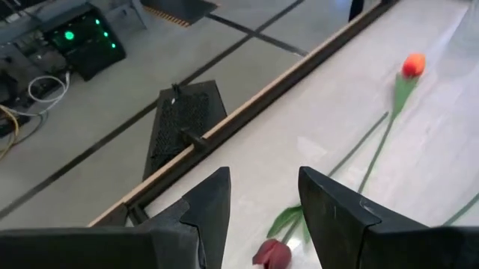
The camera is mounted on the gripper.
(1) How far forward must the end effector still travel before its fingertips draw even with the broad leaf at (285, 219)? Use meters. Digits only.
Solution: 0.191
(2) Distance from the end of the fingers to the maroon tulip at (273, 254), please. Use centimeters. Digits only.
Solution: 22.0
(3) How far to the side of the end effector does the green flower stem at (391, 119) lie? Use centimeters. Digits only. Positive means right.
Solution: 24.6
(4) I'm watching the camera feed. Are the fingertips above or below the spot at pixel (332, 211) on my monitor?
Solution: above
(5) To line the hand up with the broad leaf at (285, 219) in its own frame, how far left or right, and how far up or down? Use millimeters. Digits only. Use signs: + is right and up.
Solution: 52, -176
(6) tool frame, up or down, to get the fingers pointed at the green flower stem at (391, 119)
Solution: down
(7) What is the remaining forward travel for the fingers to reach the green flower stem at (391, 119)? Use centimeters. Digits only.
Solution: 30.3
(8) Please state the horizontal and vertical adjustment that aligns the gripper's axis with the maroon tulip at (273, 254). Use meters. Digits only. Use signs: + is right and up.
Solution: 0.027, -0.177
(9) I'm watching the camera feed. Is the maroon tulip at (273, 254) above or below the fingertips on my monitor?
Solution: below
